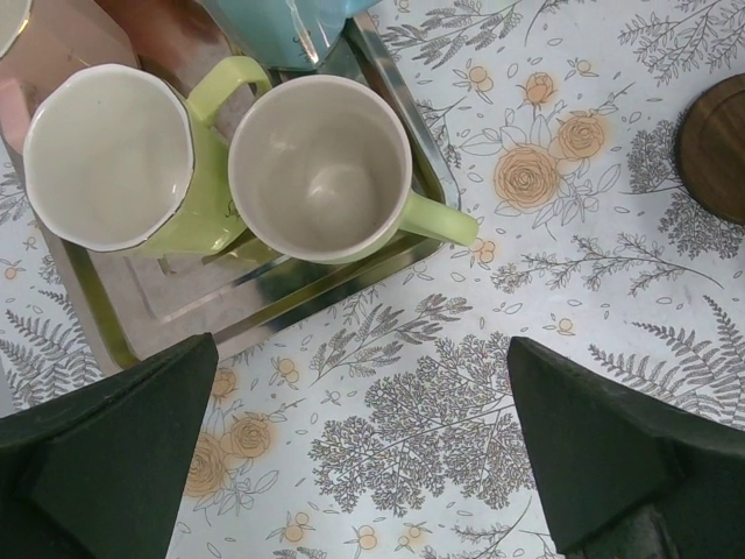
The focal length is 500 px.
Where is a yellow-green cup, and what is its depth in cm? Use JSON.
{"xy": [126, 150], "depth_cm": 27.7}
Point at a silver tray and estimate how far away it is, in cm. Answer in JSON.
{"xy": [239, 294], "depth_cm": 32.7}
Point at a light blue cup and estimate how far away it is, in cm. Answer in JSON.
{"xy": [283, 32], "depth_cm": 26.1}
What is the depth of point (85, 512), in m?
0.08
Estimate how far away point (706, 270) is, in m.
0.29
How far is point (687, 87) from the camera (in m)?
0.30
